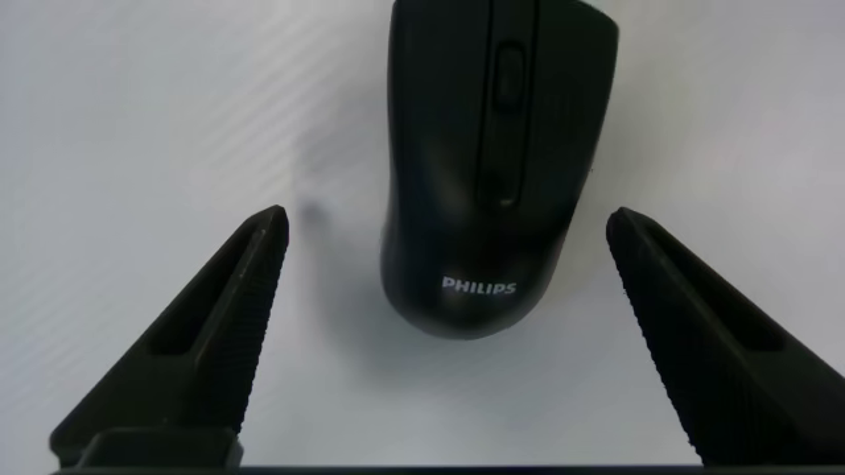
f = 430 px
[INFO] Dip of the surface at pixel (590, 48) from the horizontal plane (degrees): 23 degrees
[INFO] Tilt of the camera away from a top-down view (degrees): 22 degrees
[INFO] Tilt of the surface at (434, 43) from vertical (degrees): 67 degrees
